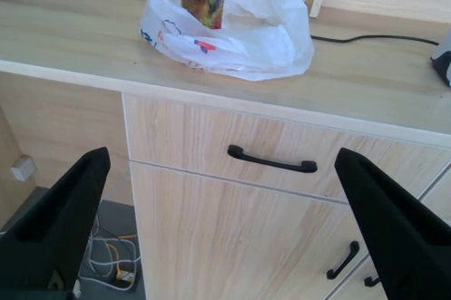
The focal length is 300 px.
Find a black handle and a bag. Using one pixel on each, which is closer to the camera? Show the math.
Black handle: pixel (333, 273), depth ≈ 58.6 cm
Bag: pixel (260, 48), depth ≈ 34.8 cm
Compare the depths: 34.8 < 58.6
Closer to the camera: bag
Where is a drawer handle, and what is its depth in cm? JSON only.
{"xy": [307, 167], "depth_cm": 42.3}
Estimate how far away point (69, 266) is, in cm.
9.0
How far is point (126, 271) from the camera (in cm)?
115.9
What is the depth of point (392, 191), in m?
0.10
